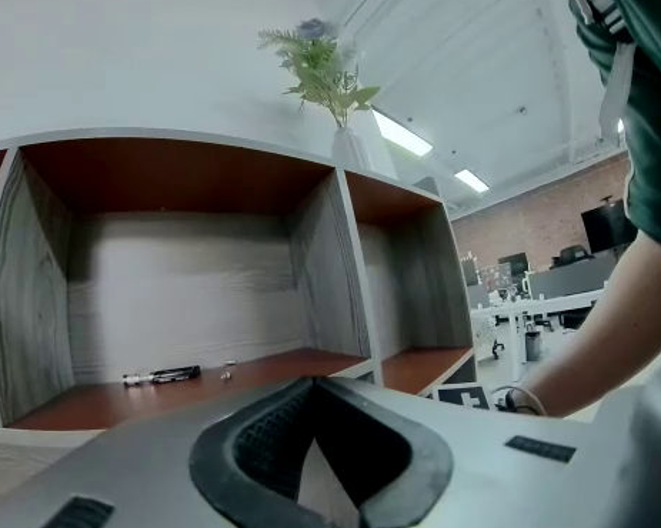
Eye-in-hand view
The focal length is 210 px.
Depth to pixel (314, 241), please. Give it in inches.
11.0 inches

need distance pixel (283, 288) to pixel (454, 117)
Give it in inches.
125.3 inches

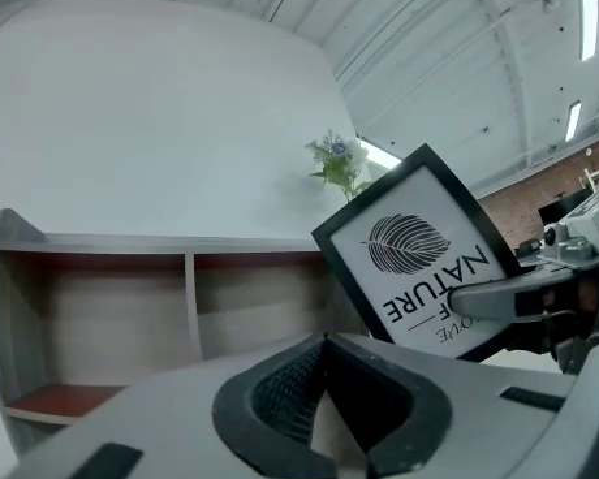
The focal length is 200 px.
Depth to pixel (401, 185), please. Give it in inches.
6.8 inches

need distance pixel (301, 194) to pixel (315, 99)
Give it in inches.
23.7 inches

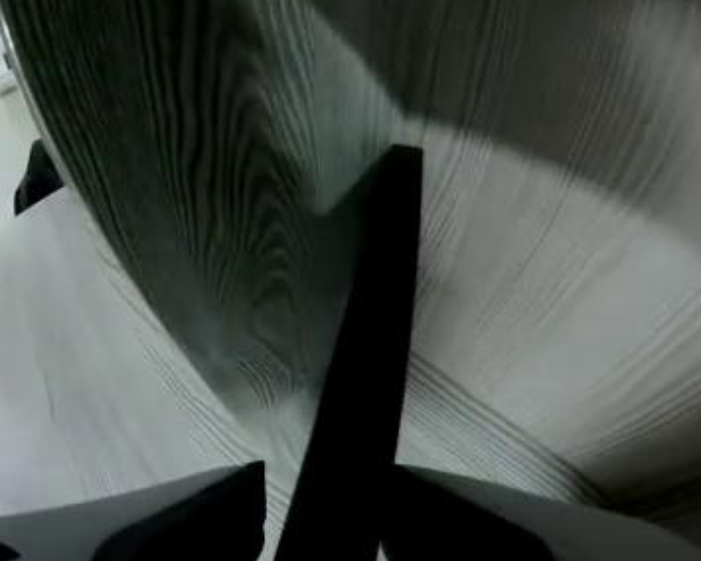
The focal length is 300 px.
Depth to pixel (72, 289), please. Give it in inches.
12.0 inches

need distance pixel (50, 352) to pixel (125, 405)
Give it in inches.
6.0 inches

